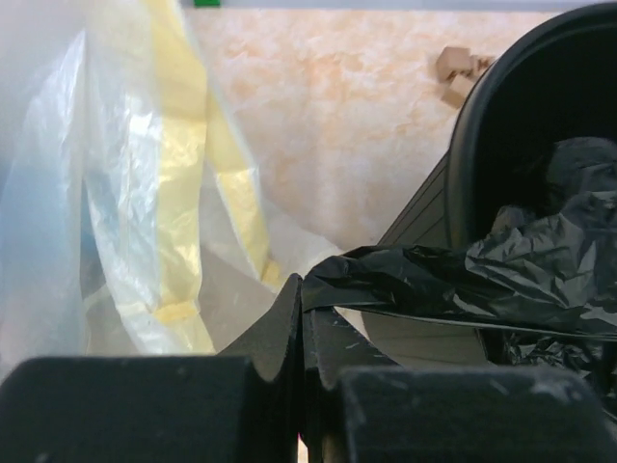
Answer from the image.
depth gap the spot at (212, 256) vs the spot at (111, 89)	12.3 cm.
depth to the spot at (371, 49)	51.6 cm.
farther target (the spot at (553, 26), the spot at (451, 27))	The spot at (451, 27).
